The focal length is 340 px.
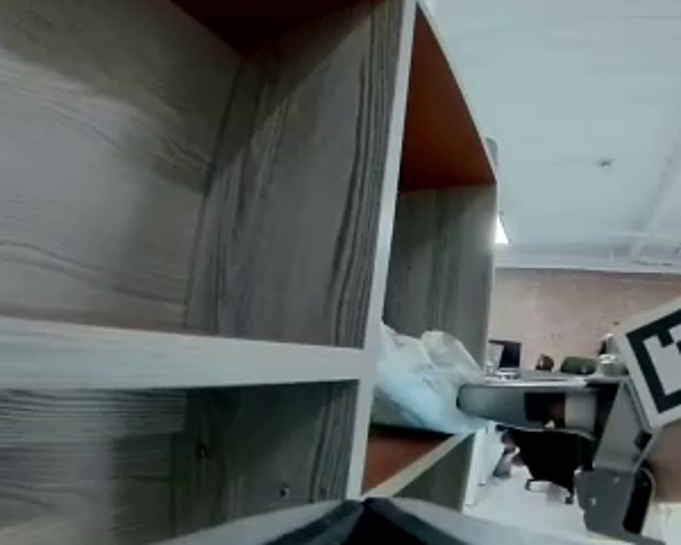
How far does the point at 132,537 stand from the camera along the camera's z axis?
154mm

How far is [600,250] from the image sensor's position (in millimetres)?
3798

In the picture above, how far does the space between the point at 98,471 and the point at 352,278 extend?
0.175 m

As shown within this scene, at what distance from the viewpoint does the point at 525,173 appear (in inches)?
121.98

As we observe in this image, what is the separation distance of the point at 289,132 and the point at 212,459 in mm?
184

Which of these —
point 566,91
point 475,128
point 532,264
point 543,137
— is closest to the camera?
point 475,128

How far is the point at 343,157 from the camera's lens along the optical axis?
160 millimetres

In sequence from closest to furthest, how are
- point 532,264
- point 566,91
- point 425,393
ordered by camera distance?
1. point 425,393
2. point 566,91
3. point 532,264

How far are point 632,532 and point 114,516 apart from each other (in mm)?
324

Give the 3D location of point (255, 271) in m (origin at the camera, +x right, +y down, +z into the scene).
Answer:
(-0.043, -0.001, 0.175)

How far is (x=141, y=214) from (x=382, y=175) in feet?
0.450

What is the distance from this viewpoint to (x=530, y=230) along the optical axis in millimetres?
4176

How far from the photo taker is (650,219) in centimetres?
302.4

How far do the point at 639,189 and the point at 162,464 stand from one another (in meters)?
4.119

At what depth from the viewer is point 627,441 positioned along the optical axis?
14.6 cm

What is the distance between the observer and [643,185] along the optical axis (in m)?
2.665

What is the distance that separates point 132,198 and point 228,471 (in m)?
0.159

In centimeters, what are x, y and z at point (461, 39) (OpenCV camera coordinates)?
(69.0, -142.7, 186.2)

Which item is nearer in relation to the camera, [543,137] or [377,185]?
[377,185]

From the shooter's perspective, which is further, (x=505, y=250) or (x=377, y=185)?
(x=505, y=250)

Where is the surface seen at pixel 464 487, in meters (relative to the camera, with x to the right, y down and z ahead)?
(0.132, 0.228, 0.305)

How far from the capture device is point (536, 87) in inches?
81.35
